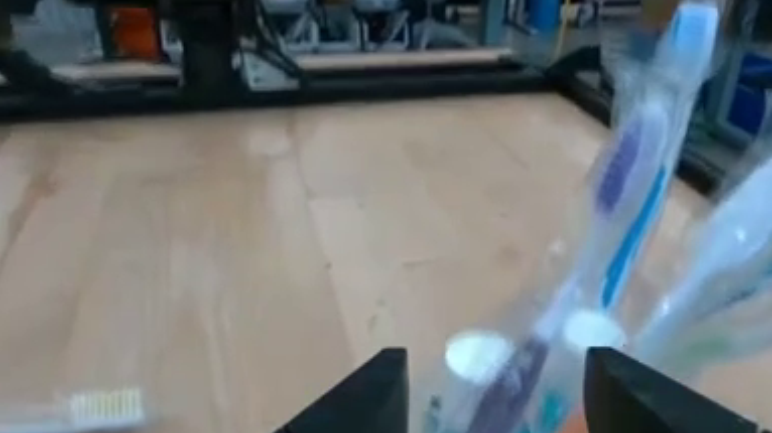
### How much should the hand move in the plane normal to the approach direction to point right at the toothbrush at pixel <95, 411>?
left: 15.7 centimetres, then down: 10.5 centimetres

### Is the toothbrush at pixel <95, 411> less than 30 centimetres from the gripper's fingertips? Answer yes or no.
yes

